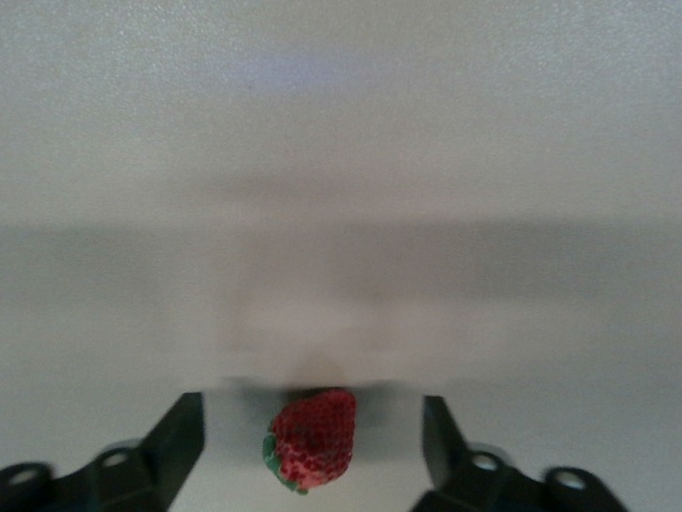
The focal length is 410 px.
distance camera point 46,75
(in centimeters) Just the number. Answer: 14
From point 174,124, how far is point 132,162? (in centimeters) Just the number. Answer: 2
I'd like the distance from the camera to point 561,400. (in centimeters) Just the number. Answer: 17
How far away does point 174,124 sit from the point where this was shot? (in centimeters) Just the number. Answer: 14
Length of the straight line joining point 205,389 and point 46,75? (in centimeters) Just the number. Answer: 13
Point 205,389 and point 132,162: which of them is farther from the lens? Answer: point 205,389
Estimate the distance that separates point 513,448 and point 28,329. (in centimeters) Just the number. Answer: 20
